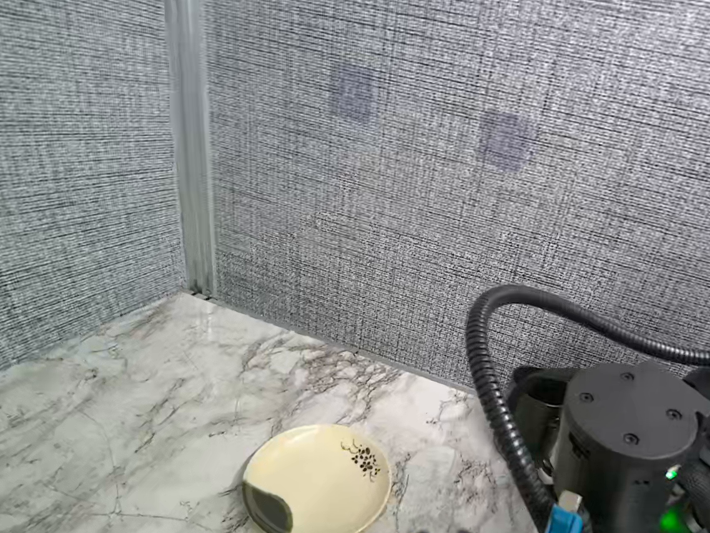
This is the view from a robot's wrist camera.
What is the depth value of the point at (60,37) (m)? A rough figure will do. The camera is 0.60 metres from the point at (60,37).
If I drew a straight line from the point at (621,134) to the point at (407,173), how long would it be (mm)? Approximately 288 millimetres.
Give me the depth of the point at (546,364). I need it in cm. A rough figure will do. It's roughly 60 centimetres from the lens.
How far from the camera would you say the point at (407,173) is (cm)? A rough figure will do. 63 centimetres.
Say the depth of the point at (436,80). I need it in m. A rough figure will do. The camera is 0.58 metres from the point at (436,80).
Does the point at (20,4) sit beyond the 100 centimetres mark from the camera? no
